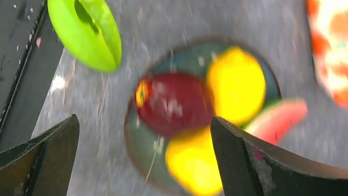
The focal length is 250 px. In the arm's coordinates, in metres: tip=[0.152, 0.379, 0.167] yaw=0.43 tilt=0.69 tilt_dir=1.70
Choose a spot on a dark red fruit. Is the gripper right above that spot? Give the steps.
Dark red fruit: pixel (174, 103)
Spot straight below the gripper: (114, 82)
Error right in the image ≈ 0.047 m
Error up in the image ≈ -0.010 m
Image right, in the arm's axes = (cos(yaw), sin(yaw)) = (cos(0.43), sin(0.43)) = (0.909, 0.417)
Image up, in the arm's axes = (-sin(yaw), cos(yaw)) = (-0.417, 0.909)
Move = error right · image right + error up · image up = 0.047 · (0.909, 0.417) + (-0.010) · (-0.417, 0.909) = (0.047, 0.011) m
Goal = tip + move = (0.152, 0.379) + (0.047, 0.011) = (0.199, 0.390) m
Distance to move = √(0.047² + 0.011²) = 0.048 m
Lined up (within 0.02 m)? 0.048 ≥ 0.02, so no
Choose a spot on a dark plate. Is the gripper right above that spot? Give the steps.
Dark plate: pixel (136, 145)
Spot straight below the gripper: (114, 82)
Error right in the image ≈ 0.022 m
Error up in the image ≈ -0.077 m
Image right, in the arm's axes = (cos(yaw), sin(yaw)) = (cos(0.43), sin(0.43)) = (0.909, 0.417)
Image up, in the arm's axes = (-sin(yaw), cos(yaw)) = (-0.417, 0.909)
Move = error right · image right + error up · image up = 0.022 · (0.909, 0.417) + (-0.077) · (-0.417, 0.909) = (0.052, -0.061) m
Goal = tip + move = (0.152, 0.379) + (0.052, -0.061) = (0.204, 0.318) m
Distance to move = √(0.052² + (-0.061)²) = 0.080 m
Lined up (within 0.02 m)? 0.080 ≥ 0.02, so no
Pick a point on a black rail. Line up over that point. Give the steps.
Black rail: pixel (3, 34)
Spot straight below the gripper: (114, 82)
Error right in the image ≈ -0.116 m
Error up in the image ≈ 0.057 m
Image right, in the arm's axes = (cos(yaw), sin(yaw)) = (cos(0.43), sin(0.43)) = (0.909, 0.417)
Image up, in the arm's axes = (-sin(yaw), cos(yaw)) = (-0.417, 0.909)
Move = error right · image right + error up · image up = -0.116 · (0.909, 0.417) + 0.057 · (-0.417, 0.909) = (-0.129, 0.003) m
Goal = tip + move = (0.152, 0.379) + (-0.129, 0.003) = (0.023, 0.382) m
Distance to move = √((-0.129)² + 0.003²) = 0.129 m
Lined up already (within 0.02 m)? 0.129 ≥ 0.02, so no
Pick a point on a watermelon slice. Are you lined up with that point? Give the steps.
Watermelon slice: pixel (276, 119)
Spot straight below the gripper: (114, 82)
Error right in the image ≈ 0.189 m
Error up in the image ≈ -0.046 m
Image right, in the arm's axes = (cos(yaw), sin(yaw)) = (cos(0.43), sin(0.43)) = (0.909, 0.417)
Image up, in the arm's axes = (-sin(yaw), cos(yaw)) = (-0.417, 0.909)
Move = error right · image right + error up · image up = 0.189 · (0.909, 0.417) + (-0.046) · (-0.417, 0.909) = (0.191, 0.037) m
Goal = tip + move = (0.152, 0.379) + (0.191, 0.037) = (0.343, 0.416) m
Distance to move = √(0.191² + 0.037²) = 0.195 m
Lined up (within 0.02 m)? 0.195 ≥ 0.02, so no
